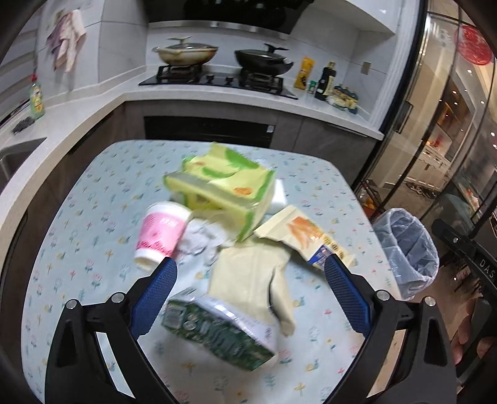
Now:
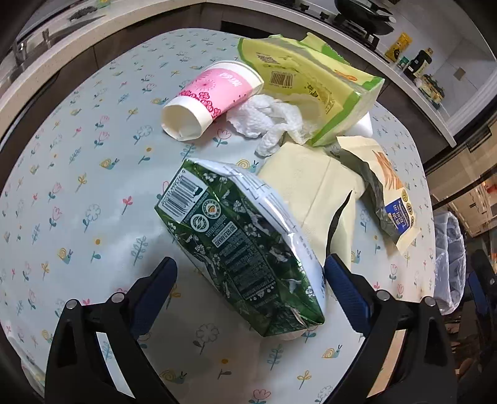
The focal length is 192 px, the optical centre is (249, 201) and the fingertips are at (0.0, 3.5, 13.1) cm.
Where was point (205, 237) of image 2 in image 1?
[195, 331]
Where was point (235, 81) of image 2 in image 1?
[172, 222]
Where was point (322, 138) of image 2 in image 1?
[245, 235]
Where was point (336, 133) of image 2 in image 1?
[252, 228]
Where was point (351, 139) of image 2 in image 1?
[266, 224]
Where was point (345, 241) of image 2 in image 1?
[281, 301]
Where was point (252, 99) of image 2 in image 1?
[188, 228]
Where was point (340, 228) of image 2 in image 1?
[273, 295]
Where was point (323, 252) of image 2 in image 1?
[267, 313]
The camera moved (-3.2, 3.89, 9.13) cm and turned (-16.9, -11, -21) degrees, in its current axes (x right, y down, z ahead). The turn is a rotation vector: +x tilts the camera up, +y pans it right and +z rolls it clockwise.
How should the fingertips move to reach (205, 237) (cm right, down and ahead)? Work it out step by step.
In image 1: (195, 331)
Lens distortion: too large to triangulate
Depth ≈ 10.7 cm
Right of the camera = (x - centre x) · depth / focal length = (205 - 249) · 10.7 / 192 = -2.5 cm
Down from the camera = (y - centre y) · depth / focal length = (237 - 201) · 10.7 / 192 = 2.0 cm
From the fingertips = (right, down, depth) - fingertips = (-2.5, 2.0, 10.7) - (0.0, 3.5, 13.1) = (-2.5, -1.5, -2.4) cm
Would the fingertips close on that exact spot? no
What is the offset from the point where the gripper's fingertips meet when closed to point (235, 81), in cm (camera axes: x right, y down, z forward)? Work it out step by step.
In image 1: (172, 222)
Lens distortion: too large to triangulate
Depth ≈ 15.1 cm
Right of the camera ≈ -1.3 cm
Down from the camera ≈ -11.1 cm
From the fingertips = (right, down, depth) - fingertips = (-1.3, -11.1, 15.1) - (0.0, 3.5, 13.1) = (-1.3, -14.6, 2.0) cm
Would the fingertips close on that exact spot? no
